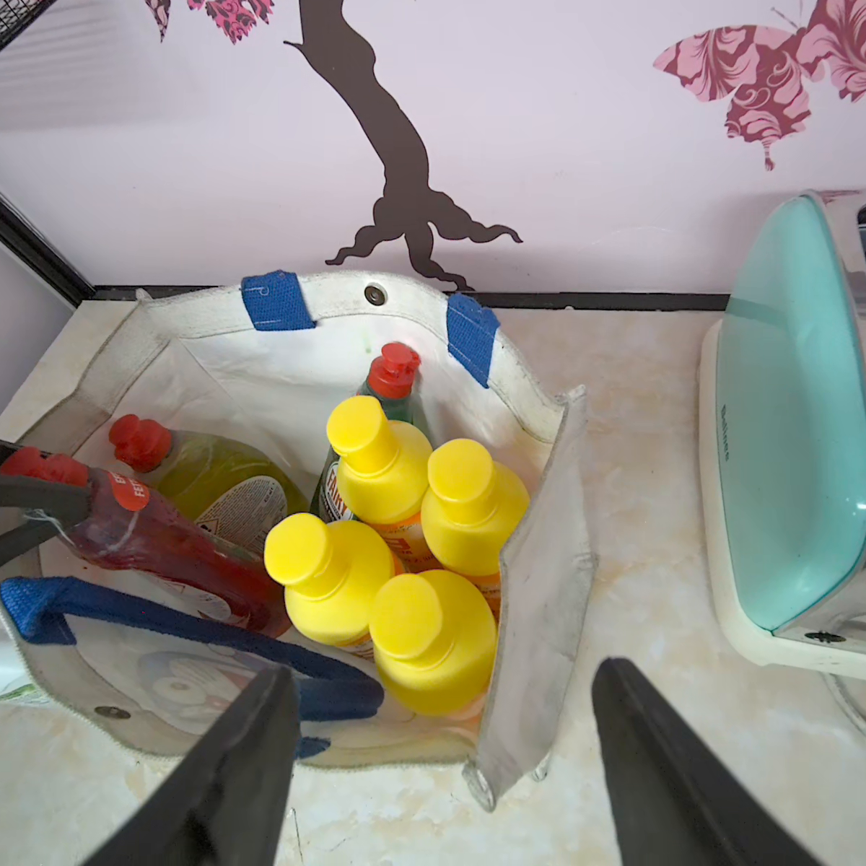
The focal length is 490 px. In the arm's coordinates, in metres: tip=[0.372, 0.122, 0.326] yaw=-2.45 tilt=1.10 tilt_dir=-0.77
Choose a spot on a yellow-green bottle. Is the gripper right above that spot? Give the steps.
Yellow-green bottle: pixel (224, 485)
Where the gripper would land: (539, 766)
Gap right in the image ≈ -0.202 m
Gap up in the image ≈ 0.154 m
Image right, in the arm's axes = (cos(yaw), sin(yaw)) = (cos(-2.45), sin(-2.45)) = (-0.770, -0.638)
Image up, in the arm's axes = (-sin(yaw), cos(yaw)) = (0.638, -0.770)
Move = gap right × image right + gap up × image up = -0.202 × (-0.770, -0.638) + 0.154 × (0.638, -0.770) = (0.254, 0.010) m
Target = tip + move = (0.372, 0.122) + (0.254, 0.010) = (0.626, 0.132) m
Length of the move = √(0.254² + 0.010²) = 0.254 m
Lined up (within 0.02 m)? 0.254 ≥ 0.02, so no
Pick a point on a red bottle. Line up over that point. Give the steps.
Red bottle: pixel (138, 533)
Where the gripper would land: (539, 766)
Gap right in the image ≈ -0.195 m
Gap up in the image ≈ 0.091 m
Image right, in the arm's axes = (cos(yaw), sin(yaw)) = (cos(-2.45), sin(-2.45)) = (-0.770, -0.638)
Image up, in the arm's axes = (-sin(yaw), cos(yaw)) = (0.638, -0.770)
Move = gap right × image right + gap up × image up = -0.195 × (-0.770, -0.638) + 0.091 × (0.638, -0.770) = (0.208, 0.054) m
Target = tip + move = (0.372, 0.122) + (0.208, 0.054) = (0.580, 0.176) m
Length of the move = √(0.208² + 0.054²) = 0.215 m
Lined up before moving (within 0.02 m)? 0.215 ≥ 0.02, so no
